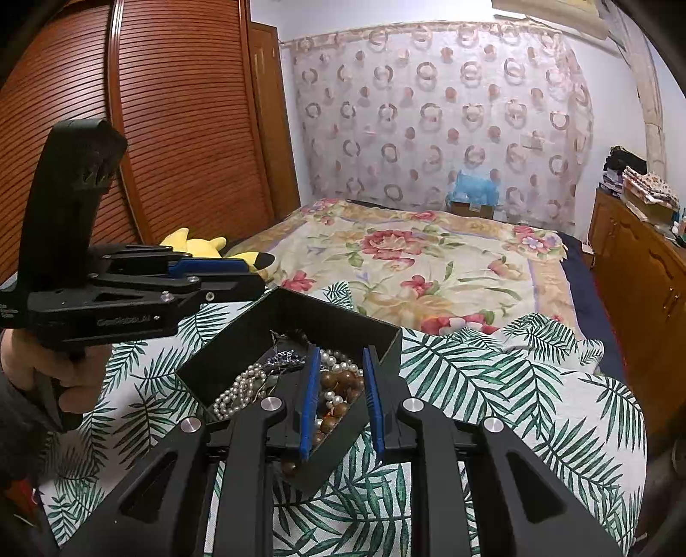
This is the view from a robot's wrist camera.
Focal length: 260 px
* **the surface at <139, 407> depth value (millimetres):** 201
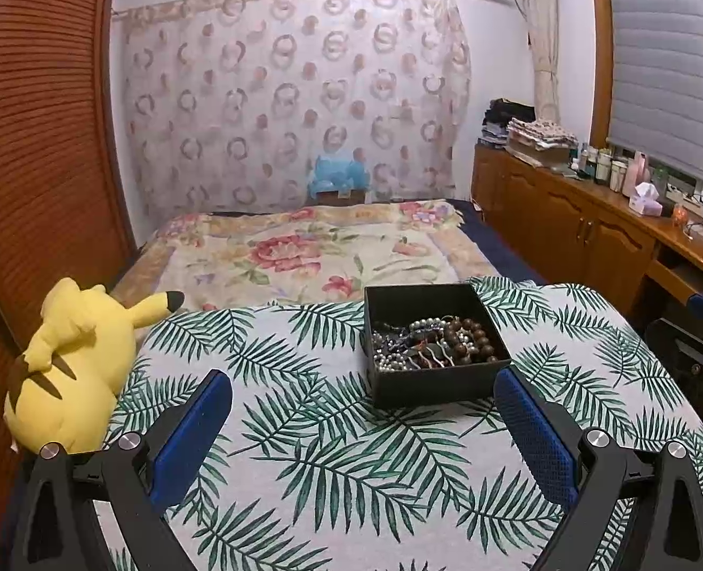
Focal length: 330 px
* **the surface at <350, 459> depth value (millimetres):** 256
